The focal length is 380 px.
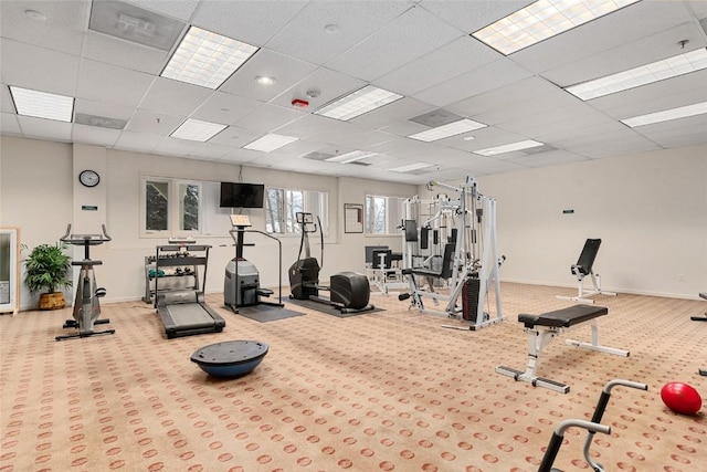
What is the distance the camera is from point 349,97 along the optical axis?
15.6 feet

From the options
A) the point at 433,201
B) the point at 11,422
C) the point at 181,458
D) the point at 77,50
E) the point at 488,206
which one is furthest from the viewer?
the point at 433,201

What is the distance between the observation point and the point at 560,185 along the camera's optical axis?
8992mm

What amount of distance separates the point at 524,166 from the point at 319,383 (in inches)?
313

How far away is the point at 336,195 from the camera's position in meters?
10.5

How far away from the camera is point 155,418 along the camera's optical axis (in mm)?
2602

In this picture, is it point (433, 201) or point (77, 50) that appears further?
point (433, 201)

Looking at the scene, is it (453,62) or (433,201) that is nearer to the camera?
(453,62)

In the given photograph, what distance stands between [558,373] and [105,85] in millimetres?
5596

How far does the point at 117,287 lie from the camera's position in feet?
23.7

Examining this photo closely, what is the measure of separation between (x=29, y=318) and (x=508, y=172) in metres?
10.4

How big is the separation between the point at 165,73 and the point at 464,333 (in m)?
4.62

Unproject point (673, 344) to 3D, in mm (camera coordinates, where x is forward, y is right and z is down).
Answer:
(4273, 3631, 1229)

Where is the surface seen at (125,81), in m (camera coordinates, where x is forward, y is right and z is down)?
(4.16, -2.52, -1.71)

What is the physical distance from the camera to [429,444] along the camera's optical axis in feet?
7.41

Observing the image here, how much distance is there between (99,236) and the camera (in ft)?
16.5

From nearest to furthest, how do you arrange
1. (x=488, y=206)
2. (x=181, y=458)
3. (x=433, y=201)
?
(x=181, y=458) < (x=488, y=206) < (x=433, y=201)

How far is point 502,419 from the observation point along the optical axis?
257cm

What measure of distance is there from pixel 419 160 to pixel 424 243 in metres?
1.90

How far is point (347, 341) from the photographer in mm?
4523

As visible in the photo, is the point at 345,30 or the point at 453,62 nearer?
the point at 345,30

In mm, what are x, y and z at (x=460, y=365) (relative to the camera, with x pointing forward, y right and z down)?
(3648, 1033, 1253)

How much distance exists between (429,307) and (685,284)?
5.14m
